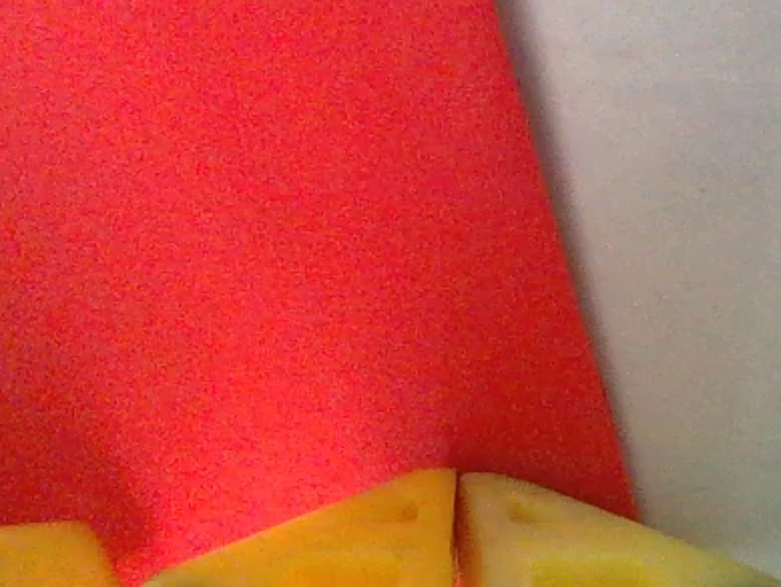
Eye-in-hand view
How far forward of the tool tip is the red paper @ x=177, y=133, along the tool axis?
The fingertips would draw even with the red paper @ x=177, y=133 after a forward move of 13 mm.
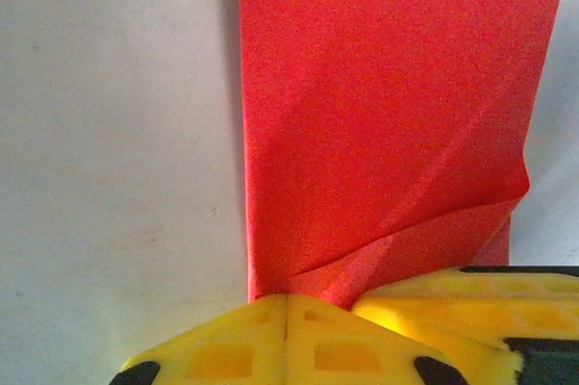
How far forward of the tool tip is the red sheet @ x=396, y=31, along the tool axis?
The fingertips would draw even with the red sheet @ x=396, y=31 after a forward move of 17 mm.
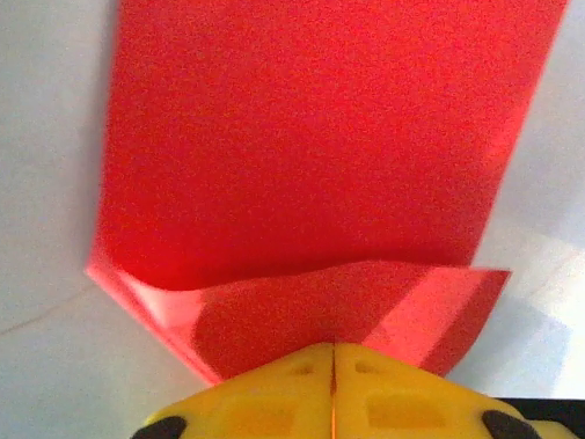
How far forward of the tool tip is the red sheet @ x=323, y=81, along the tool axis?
The fingertips would draw even with the red sheet @ x=323, y=81 after a forward move of 5 mm.
